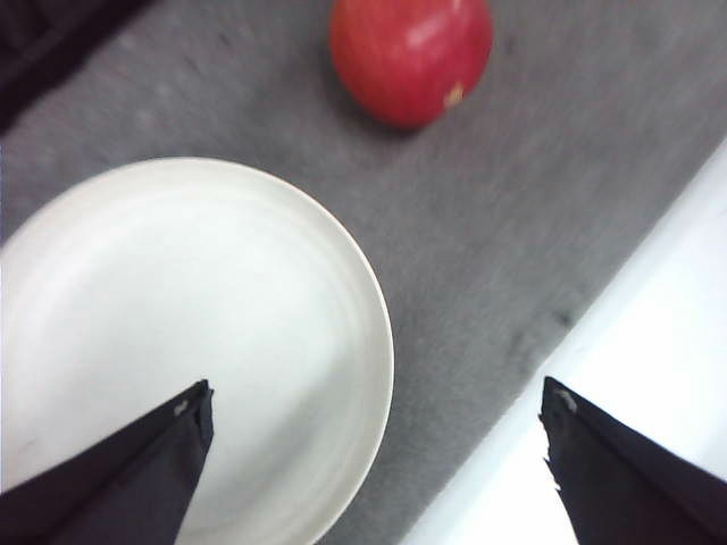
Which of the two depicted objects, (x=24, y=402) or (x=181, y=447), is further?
(x=24, y=402)

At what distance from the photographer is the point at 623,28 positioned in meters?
0.314

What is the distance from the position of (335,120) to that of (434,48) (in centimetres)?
8.1

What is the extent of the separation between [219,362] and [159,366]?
30 mm

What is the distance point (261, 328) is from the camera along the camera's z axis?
0.876ft

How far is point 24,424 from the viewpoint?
0.827ft

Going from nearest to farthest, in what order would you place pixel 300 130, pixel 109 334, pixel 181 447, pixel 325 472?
pixel 181 447
pixel 325 472
pixel 109 334
pixel 300 130

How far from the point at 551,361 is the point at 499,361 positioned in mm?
28

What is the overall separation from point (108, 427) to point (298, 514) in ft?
0.336

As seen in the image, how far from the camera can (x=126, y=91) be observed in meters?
0.303

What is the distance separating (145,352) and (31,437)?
0.214 feet

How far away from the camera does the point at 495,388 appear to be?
26.5 cm

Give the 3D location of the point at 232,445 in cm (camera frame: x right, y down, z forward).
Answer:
(-7.1, 8.5, 25.3)

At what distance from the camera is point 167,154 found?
0.965 feet

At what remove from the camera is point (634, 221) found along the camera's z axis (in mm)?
287

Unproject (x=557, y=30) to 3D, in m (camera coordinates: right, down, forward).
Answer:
(0.108, -0.146, 0.314)

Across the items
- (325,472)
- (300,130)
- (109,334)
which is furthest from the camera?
(300,130)

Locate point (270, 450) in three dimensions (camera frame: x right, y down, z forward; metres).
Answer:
(-0.052, 0.087, 0.252)

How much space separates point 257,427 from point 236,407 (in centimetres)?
1.4

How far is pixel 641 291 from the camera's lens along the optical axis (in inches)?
10.98

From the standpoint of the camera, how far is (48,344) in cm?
26.3

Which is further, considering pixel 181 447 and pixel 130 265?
pixel 130 265

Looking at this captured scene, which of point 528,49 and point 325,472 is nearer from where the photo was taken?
point 325,472
